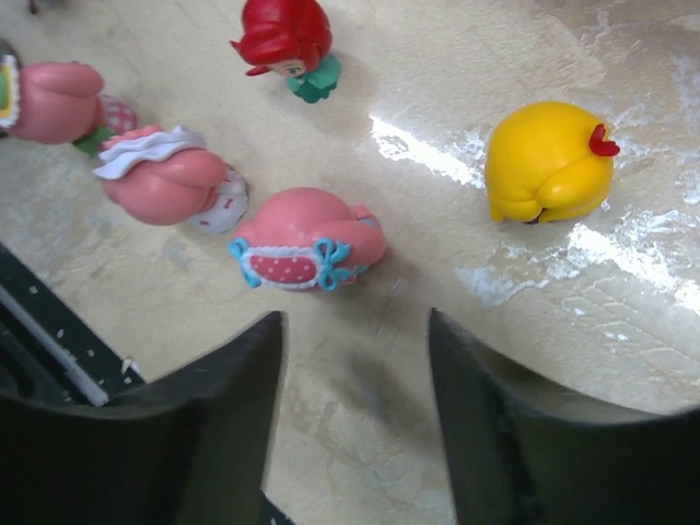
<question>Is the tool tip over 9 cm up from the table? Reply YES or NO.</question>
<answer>NO.</answer>
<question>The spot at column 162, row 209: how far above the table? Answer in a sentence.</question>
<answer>Relative to the table, the height of the spot at column 162, row 209 is 4.5 cm.</answer>
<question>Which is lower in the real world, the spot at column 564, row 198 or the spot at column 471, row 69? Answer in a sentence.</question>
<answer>Of the spot at column 564, row 198 and the spot at column 471, row 69, the spot at column 471, row 69 is lower.</answer>
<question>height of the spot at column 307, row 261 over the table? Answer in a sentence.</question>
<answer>The spot at column 307, row 261 is 5.4 cm above the table.</answer>
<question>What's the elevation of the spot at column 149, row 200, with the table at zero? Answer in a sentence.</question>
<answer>The spot at column 149, row 200 is 5.0 cm above the table.</answer>
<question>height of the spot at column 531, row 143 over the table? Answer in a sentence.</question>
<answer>Measured up from the table, the spot at column 531, row 143 is at 5.3 cm.</answer>
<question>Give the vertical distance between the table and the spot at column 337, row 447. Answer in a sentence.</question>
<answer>Measured up from the table, the spot at column 337, row 447 is at 0.0 cm.</answer>
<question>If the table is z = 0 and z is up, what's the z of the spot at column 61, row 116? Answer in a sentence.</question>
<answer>The spot at column 61, row 116 is 4.2 cm above the table.</answer>
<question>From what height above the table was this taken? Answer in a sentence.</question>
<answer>The lens's height over the table is 17.9 cm.</answer>
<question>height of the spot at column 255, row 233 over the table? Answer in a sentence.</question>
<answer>The spot at column 255, row 233 is 5.2 cm above the table.</answer>
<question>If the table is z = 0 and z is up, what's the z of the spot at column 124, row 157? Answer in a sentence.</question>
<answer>Measured up from the table, the spot at column 124, row 157 is at 5.8 cm.</answer>
